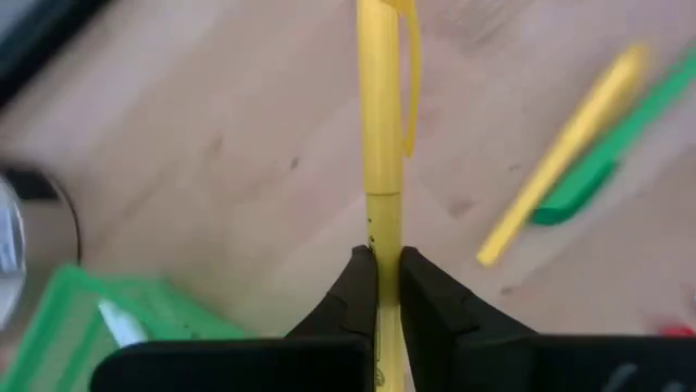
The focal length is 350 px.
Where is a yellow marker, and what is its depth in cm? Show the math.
Location: (614, 88)
Opposite edges: (481, 246), (646, 54)
Size in the image = sqrt((646 - 481)^2 + (246 - 54)^2) = 253 px
Actual size ≈ 13.3 cm
Distance = focal length * actual size / size in the image = 350 * 13.3 / 253 = 18.4 cm
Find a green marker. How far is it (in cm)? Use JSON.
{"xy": [593, 169], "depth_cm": 17.9}
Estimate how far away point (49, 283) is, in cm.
21.4
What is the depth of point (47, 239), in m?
0.210
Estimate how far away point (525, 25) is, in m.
0.195
